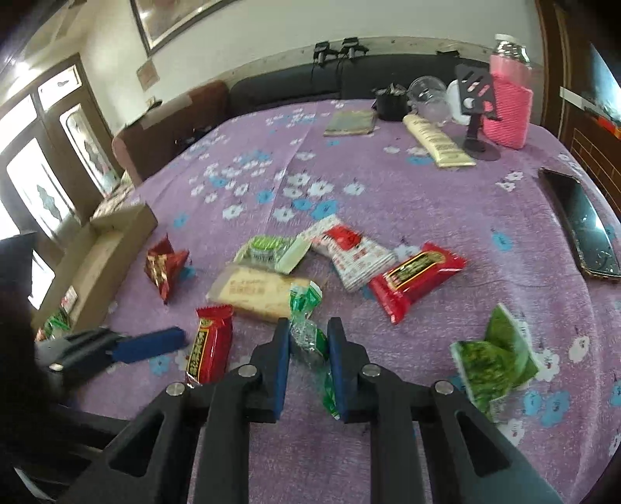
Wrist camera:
the depth at the black stand at column 475, row 112 (centimetres)? Leave out the unit.
21.1

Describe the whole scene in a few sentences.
A dark two-fingered gripper reaches over a table covered with a flowered cloth, holding a shiny green wrapped item between its fingers. Several small colorful packets are scattered around it, with a phone, a stand, a tube and a bottle farther back. Behind the table are dark seating and a door with glass panels.

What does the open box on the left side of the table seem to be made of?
It seems to be made of brown cardboard.

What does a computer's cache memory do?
It keeps frequently used data close to the processor so that it can be reached faster.

Looking at this photo, is the purple flowered cloth at column 427, row 202 farther from the camera than the cream tube at column 436, row 145? True or false?
False.

Estimate how far from the lens point column 205, row 396 is. In centimetres, please. Leave out the unit.
6.9

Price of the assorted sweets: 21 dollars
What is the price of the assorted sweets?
The assorted sweets cost 21 dollars.

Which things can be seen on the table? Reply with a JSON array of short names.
["red wrapped packets", "green wrapped packets", "red and white packet", "cream-colored packet", "open box", "phone", "phone stand", "cream tube", "bottle in a sleeve"]

